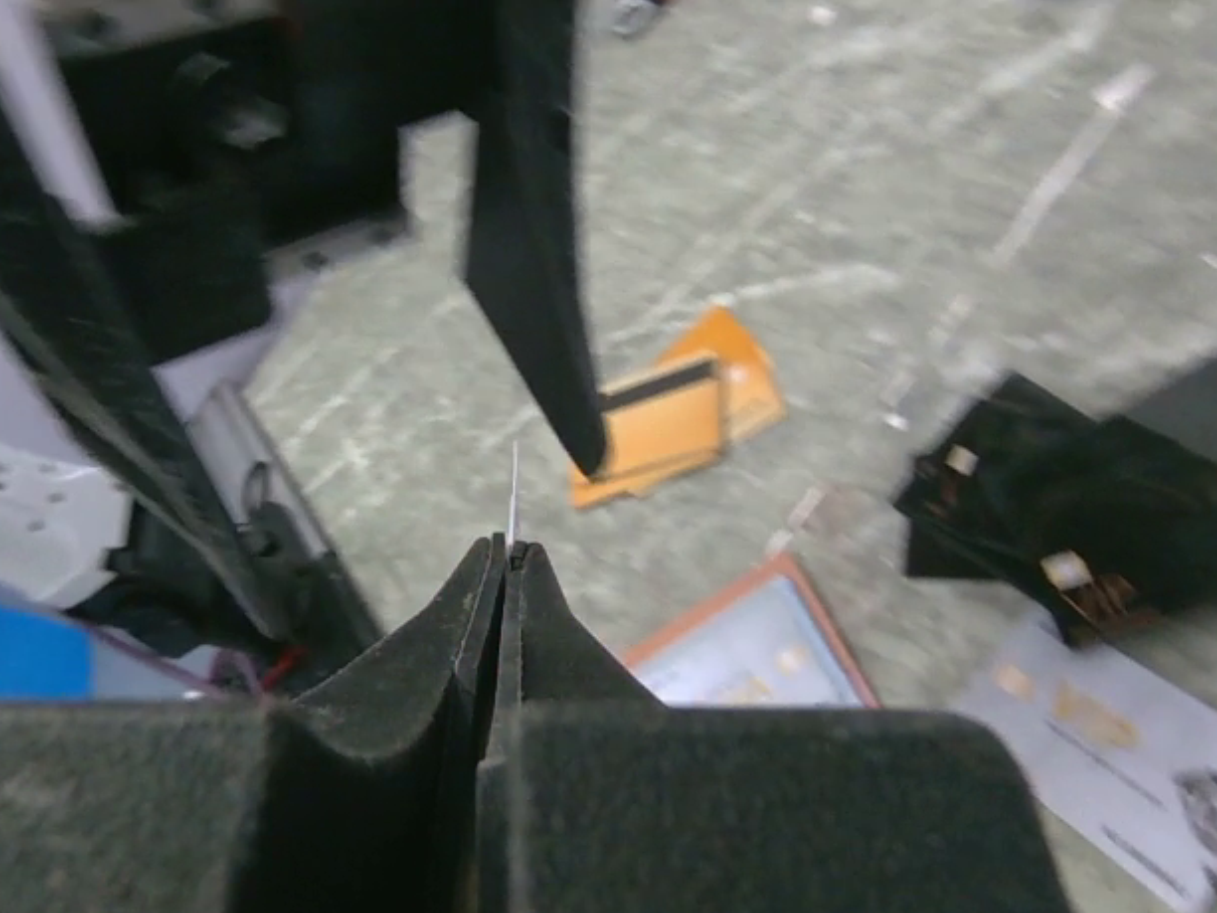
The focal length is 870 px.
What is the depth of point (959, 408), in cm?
34.8
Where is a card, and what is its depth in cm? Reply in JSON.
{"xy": [1150, 772], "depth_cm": 26.6}
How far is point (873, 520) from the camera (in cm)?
35.4
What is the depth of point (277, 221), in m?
0.205
